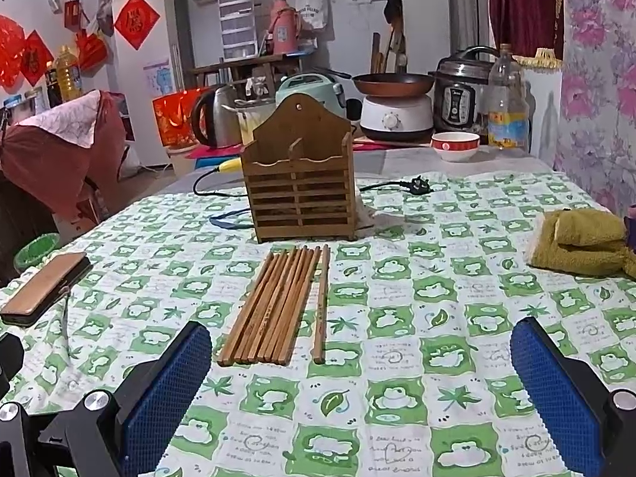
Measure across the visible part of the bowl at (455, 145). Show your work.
True span ≈ 11.9 cm
Opposite edges: (431, 147), (479, 147)
Span in pixels = 479 - 431 = 48 px
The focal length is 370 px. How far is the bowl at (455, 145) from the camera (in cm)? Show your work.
Depth = focal length * true span / span in pixels = 370 * 11.9 / 48 = 91.7 cm
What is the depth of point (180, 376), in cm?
8.5
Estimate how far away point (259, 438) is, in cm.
21.1
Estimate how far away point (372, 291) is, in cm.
37.9
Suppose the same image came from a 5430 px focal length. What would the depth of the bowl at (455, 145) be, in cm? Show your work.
Depth = focal length * true span / span in pixels = 5430 * 11.9 / 48 = 1346.2 cm
